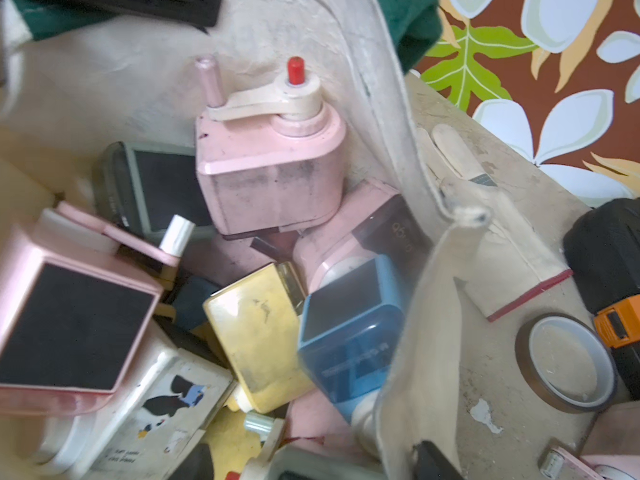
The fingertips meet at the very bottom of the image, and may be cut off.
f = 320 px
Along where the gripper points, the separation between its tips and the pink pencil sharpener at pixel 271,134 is 13 cm.
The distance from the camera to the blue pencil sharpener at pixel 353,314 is 15 cm.
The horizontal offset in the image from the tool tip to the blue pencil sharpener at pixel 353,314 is 2 cm right.
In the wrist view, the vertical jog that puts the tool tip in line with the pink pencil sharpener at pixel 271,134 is 8 cm up.
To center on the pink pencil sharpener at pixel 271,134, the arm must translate left.
